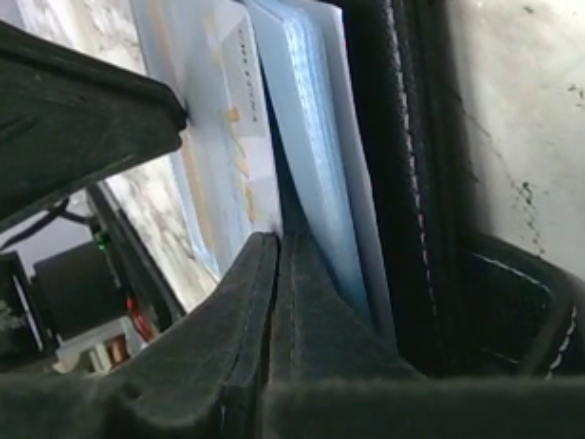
What distance is the spot at (x=416, y=73) from the camera at?
0.097 meters
Please report the distance between the lens and the spot at (x=546, y=143).
0.086 meters
The spot at (x=460, y=76) is how far from the camera?
0.096 meters
For this image, determine the depth of the spot at (x=249, y=379).
0.081 meters
Could you tell me how far apart the spot at (x=249, y=379) and the spot at (x=536, y=122) really are?
0.044 meters
What distance separates the spot at (x=536, y=122) from the camera?
0.086 meters
